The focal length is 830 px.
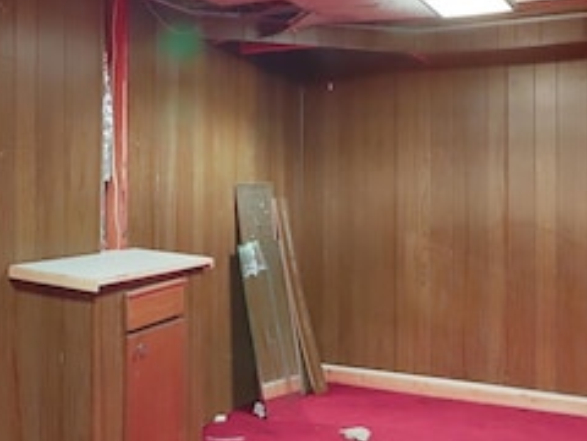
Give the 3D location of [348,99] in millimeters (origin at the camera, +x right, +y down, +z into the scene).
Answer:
(329, -764, 5274)

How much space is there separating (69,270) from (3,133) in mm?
557

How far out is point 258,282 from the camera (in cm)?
473

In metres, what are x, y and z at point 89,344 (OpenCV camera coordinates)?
(-0.73, 0.44, 2.87)

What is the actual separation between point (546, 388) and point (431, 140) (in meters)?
1.56

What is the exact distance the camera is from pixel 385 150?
5.21m

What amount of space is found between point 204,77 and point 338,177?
1.32 metres

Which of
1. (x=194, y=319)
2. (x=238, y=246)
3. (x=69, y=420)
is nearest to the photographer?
(x=69, y=420)

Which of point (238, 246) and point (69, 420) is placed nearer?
point (69, 420)

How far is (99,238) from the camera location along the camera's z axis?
11.5 feet

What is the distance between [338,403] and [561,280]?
1432 mm

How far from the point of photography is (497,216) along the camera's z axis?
4981mm

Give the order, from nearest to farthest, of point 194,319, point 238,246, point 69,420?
point 69,420 → point 194,319 → point 238,246

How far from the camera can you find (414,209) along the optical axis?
517 cm

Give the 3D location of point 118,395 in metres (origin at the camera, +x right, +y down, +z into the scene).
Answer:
(-0.64, 0.64, 2.98)

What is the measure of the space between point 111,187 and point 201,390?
3.21ft

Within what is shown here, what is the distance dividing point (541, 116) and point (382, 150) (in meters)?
0.93

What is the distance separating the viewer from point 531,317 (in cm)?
493

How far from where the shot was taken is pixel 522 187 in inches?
194

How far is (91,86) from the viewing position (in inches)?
133

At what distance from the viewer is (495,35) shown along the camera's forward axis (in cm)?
461

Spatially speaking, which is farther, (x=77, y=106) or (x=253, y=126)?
(x=253, y=126)
